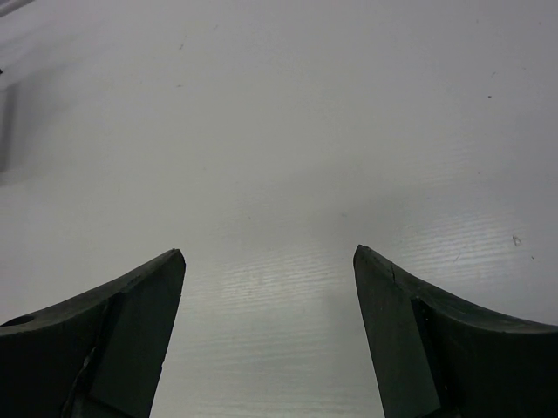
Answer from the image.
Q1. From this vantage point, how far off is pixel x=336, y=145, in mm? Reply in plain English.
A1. Relative to the camera, pixel x=336, y=145 sits at a depth of 286 millimeters.

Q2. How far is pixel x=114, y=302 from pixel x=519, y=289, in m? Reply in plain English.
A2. The actual distance between pixel x=114, y=302 and pixel x=519, y=289 is close to 0.236 meters.

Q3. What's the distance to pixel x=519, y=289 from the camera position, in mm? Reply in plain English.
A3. Pixel x=519, y=289 appears at a camera distance of 218 millimeters.

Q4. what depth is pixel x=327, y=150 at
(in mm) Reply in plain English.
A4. From the lens, pixel x=327, y=150 is about 288 millimeters away.

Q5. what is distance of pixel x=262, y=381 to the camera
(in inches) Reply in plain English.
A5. From where the picture was taken, pixel x=262, y=381 is about 10.2 inches away.

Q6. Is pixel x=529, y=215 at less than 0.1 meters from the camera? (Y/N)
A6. N

